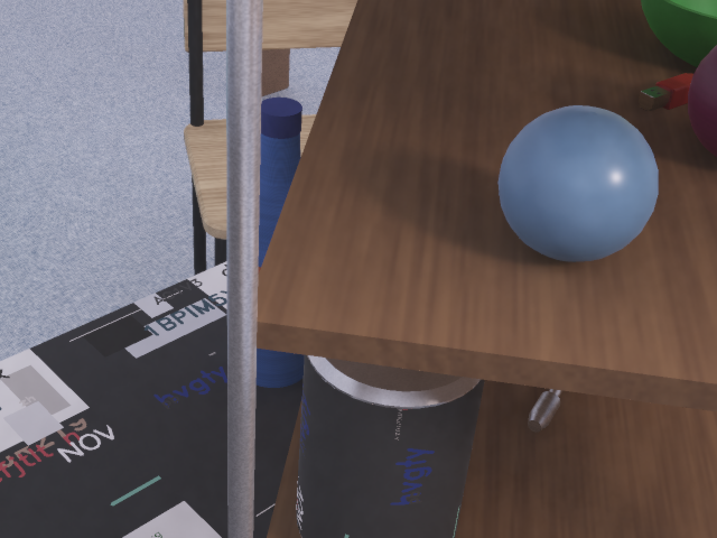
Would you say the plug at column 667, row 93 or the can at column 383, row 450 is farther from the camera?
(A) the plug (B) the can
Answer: A
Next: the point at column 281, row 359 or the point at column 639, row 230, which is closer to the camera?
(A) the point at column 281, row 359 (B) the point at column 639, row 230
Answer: B
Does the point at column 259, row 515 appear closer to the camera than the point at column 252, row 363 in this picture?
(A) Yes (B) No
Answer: B
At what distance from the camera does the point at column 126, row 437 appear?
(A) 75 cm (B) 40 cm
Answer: A
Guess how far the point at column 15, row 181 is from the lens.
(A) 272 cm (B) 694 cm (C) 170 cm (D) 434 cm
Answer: A
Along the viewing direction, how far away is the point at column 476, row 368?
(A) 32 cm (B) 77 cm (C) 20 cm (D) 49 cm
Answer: A
